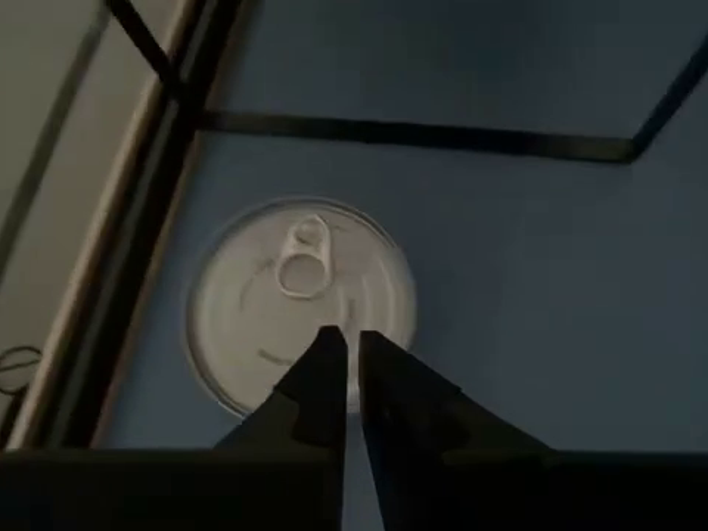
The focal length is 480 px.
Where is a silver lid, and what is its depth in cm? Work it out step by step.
Position in the image: (304, 272)
Endpoints: (188, 308), (415, 302)
Span in pixels = √((415 - 188)² + (308 - 302)²) = 227 px
Actual span ≈ 8.8 cm
Distance from the camera = focal length × actual span / span in pixels = 480 × 8.8 / 227 = 18.6 cm
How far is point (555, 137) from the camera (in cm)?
20.3
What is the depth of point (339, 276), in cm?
17.5
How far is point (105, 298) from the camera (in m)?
0.214
